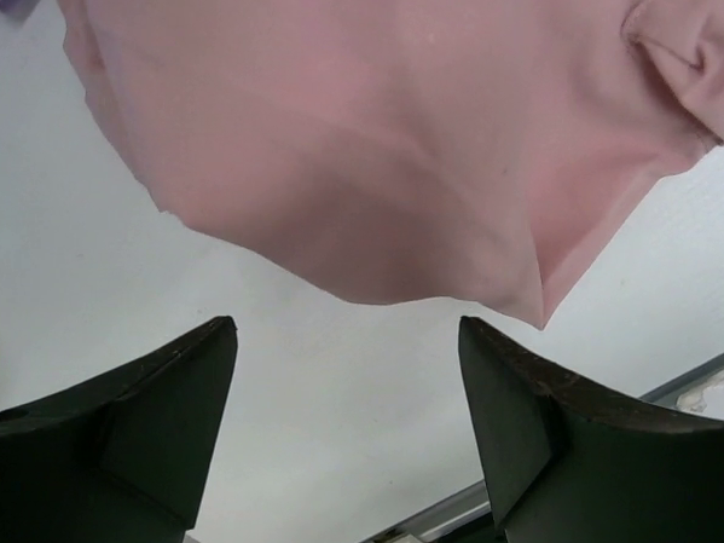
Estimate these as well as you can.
Input: From where this photo was taken, how far away is pixel (589, 319)?
Output: Estimated at 24.1 cm.
Input: Which lies at the greater depth: pixel (368, 376) or pixel (56, 456)?
Output: That would be pixel (368, 376).
Input: How far away does pixel (152, 519) sit from the point where this was shot?
Output: Roughly 9.2 cm from the viewpoint.
Input: Estimate how far from the lens pixel (463, 466) is.
Output: Its depth is about 30.6 cm.
Input: Which is nearest the camera out of pixel (554, 438) and pixel (161, 396)?
Output: Looks like pixel (554, 438).
